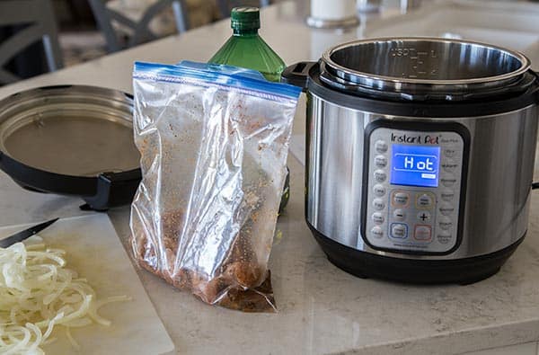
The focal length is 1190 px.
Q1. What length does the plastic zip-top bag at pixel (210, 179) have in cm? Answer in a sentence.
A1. Measured end to end, the plastic zip-top bag at pixel (210, 179) is approximately 26 centimeters.

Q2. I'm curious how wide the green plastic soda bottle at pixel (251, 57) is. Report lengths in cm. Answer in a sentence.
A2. The width of the green plastic soda bottle at pixel (251, 57) is 8 centimeters.

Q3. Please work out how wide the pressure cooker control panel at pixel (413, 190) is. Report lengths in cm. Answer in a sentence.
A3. The physical width of the pressure cooker control panel at pixel (413, 190) comes out to 10 centimeters.

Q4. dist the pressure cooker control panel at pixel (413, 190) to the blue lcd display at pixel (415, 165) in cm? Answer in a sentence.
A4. The distance of the pressure cooker control panel at pixel (413, 190) from the blue lcd display at pixel (415, 165) is about 3 centimeters.

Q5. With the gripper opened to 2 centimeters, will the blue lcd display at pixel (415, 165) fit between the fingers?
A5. No.

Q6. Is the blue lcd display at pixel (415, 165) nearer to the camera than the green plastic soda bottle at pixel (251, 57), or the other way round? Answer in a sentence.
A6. Out of the green plastic soda bottle at pixel (251, 57) and the blue lcd display at pixel (415, 165), closest to the camera is the blue lcd display.

